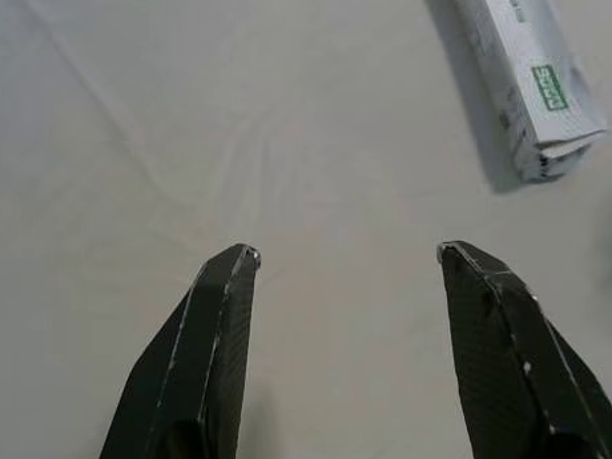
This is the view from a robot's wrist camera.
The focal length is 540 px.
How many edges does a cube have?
12 edges
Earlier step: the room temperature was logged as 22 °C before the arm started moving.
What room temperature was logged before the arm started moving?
The logged room temperature was 22 °C.
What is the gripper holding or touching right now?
The gripper isn't holding anything, as there is only empty space between its fingers.
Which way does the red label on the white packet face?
The label on the packet is green, not red, and it faces up towards the camera.
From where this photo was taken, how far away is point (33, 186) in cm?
Its depth is about 29.5 cm.
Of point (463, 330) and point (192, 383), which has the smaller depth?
Point (192, 383) is nearer the lens.
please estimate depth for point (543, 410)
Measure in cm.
Somewhere near 6.8 cm.
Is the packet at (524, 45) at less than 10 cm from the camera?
no
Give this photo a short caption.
Gripper view of a pale, creased surface
